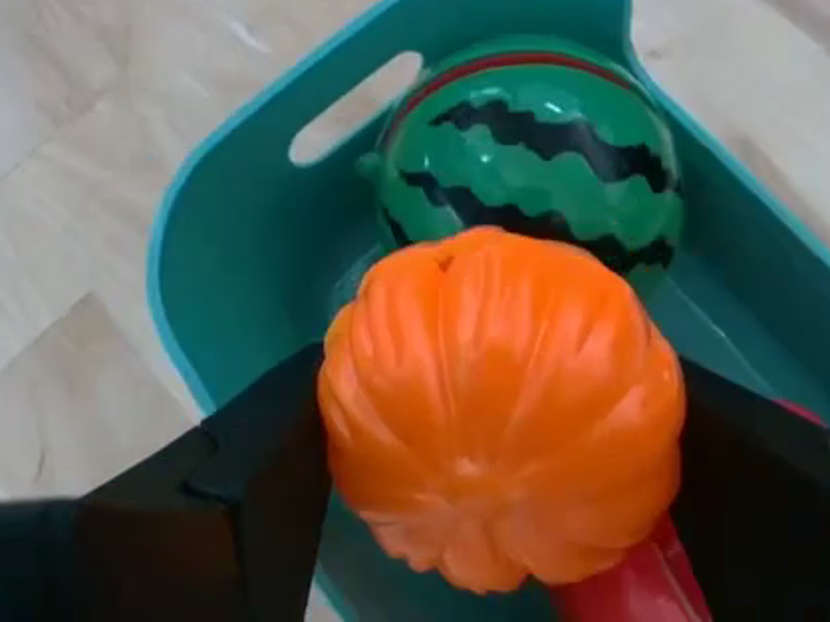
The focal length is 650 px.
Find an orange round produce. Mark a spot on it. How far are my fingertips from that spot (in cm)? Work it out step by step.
Where the fingertips would meet: at (503, 383), depth ≈ 11.0 cm
Orange round produce: at (503, 396), depth ≈ 7.2 cm
Forward = object depth − fingertip depth = 7.2 − 11.0 = -3.8 cm
Right of the fingertips ≈ -0.3 cm
Down from the fingertips ≈ -0.5 cm
Straight-line distance = √(forward² + right² + down²) = √((-3.8)² + (-0.3)² + (-0.5)²) = 3.8 cm
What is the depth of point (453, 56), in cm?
11.9
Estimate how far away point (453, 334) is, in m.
0.07
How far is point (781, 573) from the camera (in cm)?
6.9
